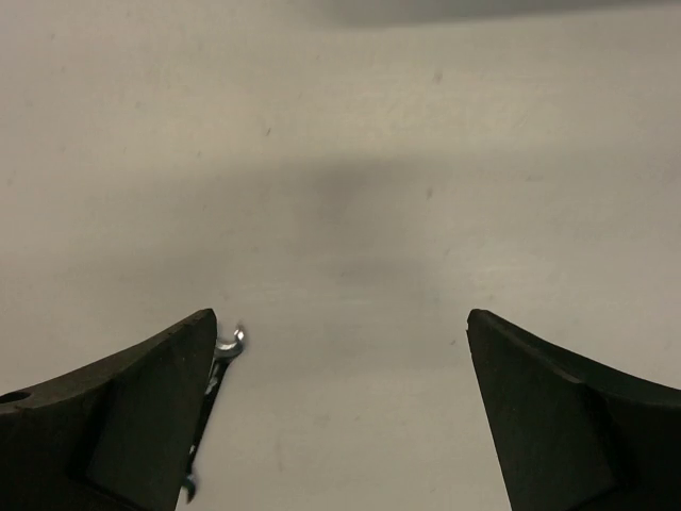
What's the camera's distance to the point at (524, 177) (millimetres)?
246
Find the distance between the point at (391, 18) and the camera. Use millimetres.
228
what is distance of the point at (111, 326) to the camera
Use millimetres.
275
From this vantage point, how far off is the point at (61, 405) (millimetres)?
73
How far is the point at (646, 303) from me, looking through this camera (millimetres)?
262
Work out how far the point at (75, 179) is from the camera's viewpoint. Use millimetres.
253
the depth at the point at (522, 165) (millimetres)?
245
